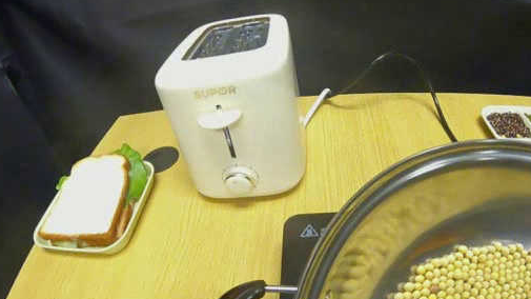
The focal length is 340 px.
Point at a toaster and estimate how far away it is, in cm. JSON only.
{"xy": [227, 90], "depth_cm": 24.2}
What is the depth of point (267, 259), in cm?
28.1
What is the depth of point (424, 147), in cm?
36.4
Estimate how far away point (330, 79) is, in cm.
50.9
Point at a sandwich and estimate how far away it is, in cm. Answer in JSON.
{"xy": [101, 190], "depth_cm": 31.5}
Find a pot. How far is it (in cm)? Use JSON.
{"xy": [475, 192], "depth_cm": 18.9}
